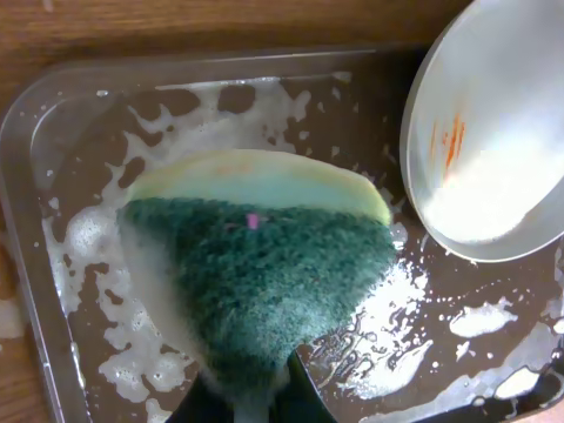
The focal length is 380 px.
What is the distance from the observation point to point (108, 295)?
22.0cm

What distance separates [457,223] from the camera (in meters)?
0.284

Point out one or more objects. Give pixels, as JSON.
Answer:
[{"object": "sponge", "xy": [257, 269]}]

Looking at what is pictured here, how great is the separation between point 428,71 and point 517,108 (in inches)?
4.18

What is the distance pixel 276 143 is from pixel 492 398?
29.1 centimetres

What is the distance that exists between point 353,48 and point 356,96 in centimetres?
2.9

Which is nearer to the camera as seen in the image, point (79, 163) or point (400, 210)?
point (79, 163)

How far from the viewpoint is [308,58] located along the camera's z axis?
0.735 ft

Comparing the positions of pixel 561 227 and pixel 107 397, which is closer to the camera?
pixel 107 397

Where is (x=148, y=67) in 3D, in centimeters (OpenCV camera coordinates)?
(-7.1, -7.7, 19.8)

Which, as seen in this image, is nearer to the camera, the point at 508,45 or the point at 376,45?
the point at 376,45

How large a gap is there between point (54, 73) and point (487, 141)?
0.892ft

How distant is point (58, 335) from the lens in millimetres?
210

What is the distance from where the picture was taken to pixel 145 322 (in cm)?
23.0

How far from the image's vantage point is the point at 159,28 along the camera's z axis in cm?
20.5

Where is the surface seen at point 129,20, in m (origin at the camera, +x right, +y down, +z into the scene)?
(-0.082, -0.103, 0.199)

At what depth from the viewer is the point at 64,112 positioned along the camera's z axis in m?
0.194

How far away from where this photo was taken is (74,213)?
20.5cm
